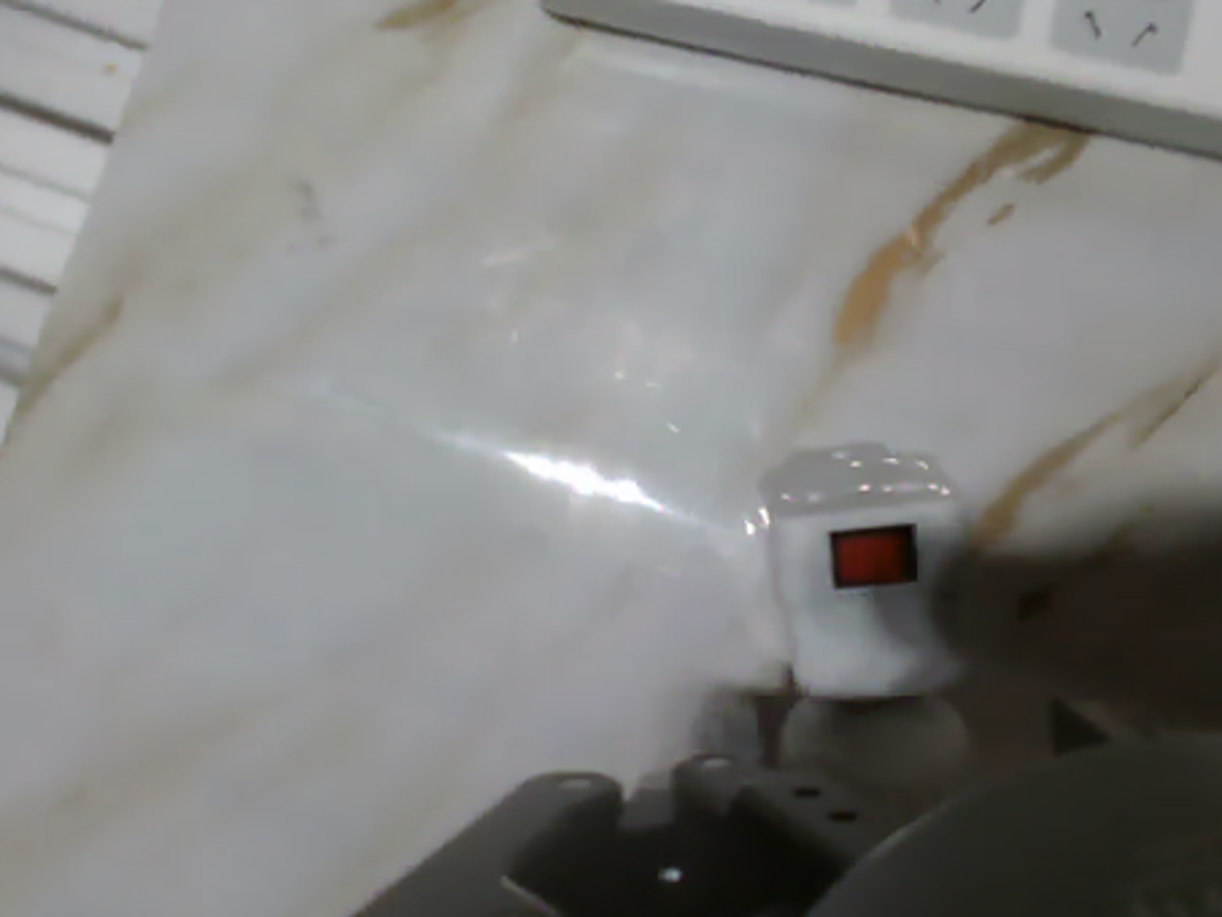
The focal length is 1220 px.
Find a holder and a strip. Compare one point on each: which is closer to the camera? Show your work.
Holder: pixel (864, 597), depth ≈ 26.5 cm
Strip: pixel (977, 28), depth ≈ 31.4 cm
Compare the depths: 26.5 < 31.4
Closer to the camera: holder
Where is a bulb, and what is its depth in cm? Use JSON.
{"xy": [878, 740], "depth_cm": 28.5}
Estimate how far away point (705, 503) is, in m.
0.34
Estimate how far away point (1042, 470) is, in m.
0.34
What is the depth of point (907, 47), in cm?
31.5
